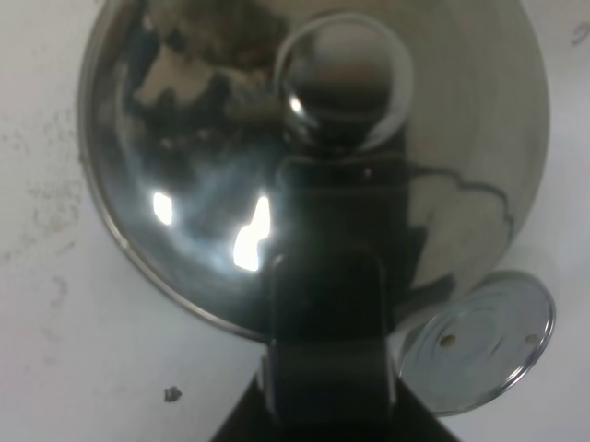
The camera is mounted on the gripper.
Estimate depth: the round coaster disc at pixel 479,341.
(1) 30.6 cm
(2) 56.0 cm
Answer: 1
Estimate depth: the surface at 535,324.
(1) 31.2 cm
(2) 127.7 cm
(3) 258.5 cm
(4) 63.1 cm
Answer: 1
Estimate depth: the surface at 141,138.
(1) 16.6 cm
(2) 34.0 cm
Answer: 1
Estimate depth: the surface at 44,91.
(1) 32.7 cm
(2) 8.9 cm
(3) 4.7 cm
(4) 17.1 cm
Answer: 4
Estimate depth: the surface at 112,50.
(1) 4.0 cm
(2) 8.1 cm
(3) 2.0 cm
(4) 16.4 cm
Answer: 4
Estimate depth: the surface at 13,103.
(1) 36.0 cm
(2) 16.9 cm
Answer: 2
